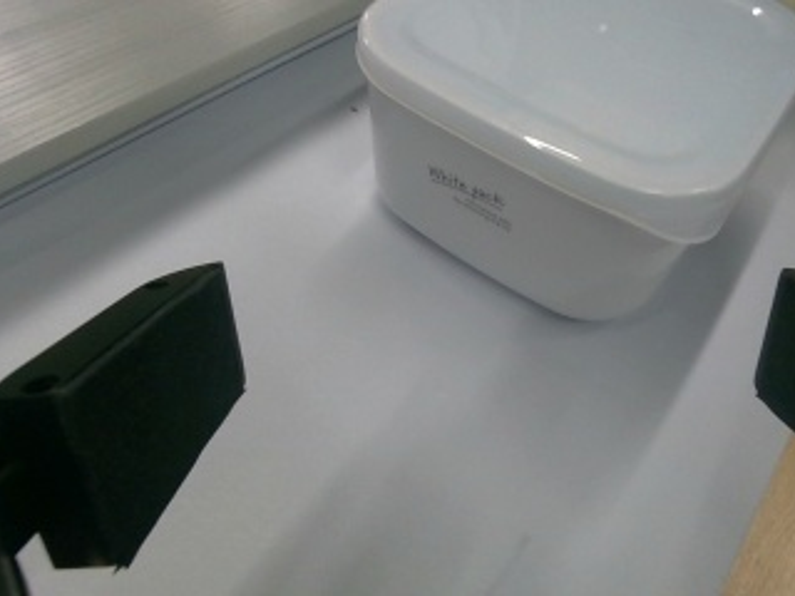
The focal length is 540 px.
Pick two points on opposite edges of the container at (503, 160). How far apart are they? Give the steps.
True span ≈ 10.6 cm
Edges: (376, 160), (756, 160)
Apparent span = 756 - 376 = 380 px
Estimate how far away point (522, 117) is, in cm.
12.9
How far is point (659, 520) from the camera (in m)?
0.141
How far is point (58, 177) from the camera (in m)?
0.183
